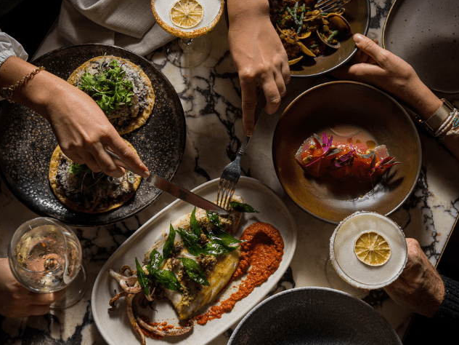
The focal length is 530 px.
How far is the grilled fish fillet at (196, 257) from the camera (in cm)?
75.2
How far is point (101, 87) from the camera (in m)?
0.76
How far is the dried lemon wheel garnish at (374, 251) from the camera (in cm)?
72.4
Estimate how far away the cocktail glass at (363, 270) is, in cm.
72.4
